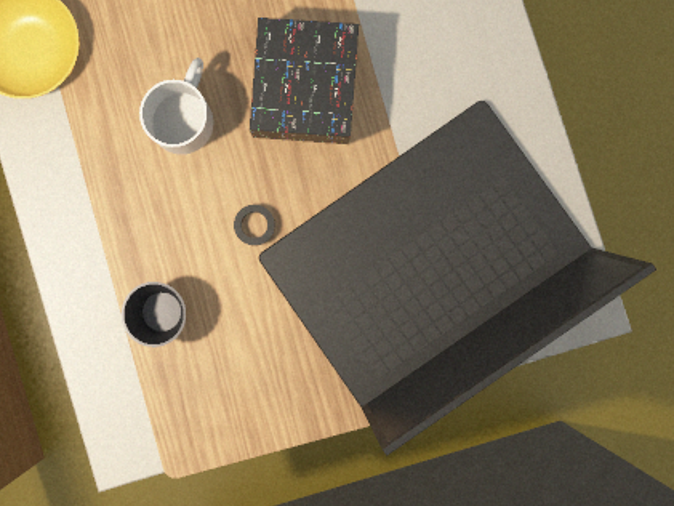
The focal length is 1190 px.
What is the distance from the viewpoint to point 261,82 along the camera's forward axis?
137.3 cm

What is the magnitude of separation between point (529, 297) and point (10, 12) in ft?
2.361

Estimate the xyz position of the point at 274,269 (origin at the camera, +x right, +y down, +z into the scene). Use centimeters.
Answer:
(-7.6, 2.0, 144.4)

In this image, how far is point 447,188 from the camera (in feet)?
4.757

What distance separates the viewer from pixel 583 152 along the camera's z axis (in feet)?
7.402

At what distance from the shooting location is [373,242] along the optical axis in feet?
4.749

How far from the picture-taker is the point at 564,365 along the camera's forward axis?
2.251 meters

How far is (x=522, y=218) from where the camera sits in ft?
4.759

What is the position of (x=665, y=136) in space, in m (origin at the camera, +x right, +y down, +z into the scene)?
(0.605, -0.216, 2.260)

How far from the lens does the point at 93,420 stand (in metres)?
1.450

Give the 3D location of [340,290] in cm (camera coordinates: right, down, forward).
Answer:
(0.3, 4.5, 144.6)

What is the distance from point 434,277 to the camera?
1.448 meters

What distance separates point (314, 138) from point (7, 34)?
409 mm

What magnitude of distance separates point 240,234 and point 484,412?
95.1cm

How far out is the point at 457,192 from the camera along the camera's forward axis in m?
1.450
